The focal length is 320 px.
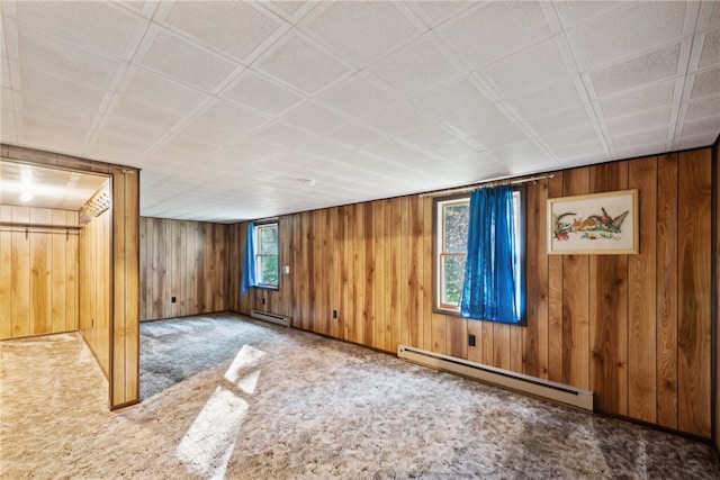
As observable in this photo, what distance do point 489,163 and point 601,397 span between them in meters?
2.32

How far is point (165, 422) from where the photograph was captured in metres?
2.66

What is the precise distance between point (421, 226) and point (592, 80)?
281cm

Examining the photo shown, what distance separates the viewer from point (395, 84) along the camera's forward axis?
5.08 ft

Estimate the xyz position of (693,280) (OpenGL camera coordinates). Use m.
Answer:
(2.61, -0.32, -2.49)

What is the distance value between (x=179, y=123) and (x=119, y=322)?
203 cm

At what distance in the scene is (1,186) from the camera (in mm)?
3695

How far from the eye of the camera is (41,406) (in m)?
2.93

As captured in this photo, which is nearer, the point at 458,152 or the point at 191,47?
the point at 191,47

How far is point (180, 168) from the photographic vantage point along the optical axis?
2977 millimetres

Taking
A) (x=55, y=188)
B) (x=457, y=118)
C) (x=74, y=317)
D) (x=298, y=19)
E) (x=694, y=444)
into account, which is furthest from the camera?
(x=74, y=317)

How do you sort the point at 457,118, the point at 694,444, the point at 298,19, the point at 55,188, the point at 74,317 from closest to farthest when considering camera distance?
1. the point at 298,19
2. the point at 457,118
3. the point at 694,444
4. the point at 55,188
5. the point at 74,317

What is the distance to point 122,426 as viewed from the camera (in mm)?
2584

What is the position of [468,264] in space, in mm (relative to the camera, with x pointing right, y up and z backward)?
(1239, -283, -3629)

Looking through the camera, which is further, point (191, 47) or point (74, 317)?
point (74, 317)

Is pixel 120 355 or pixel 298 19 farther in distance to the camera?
pixel 120 355

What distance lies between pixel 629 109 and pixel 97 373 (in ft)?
18.1

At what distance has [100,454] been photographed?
222cm

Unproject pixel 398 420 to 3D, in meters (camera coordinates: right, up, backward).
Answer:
(0.33, -1.55, -2.73)

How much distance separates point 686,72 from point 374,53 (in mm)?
1405

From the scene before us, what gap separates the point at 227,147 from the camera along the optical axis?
245 centimetres

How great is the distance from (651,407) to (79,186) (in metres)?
6.10

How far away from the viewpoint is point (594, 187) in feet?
9.55
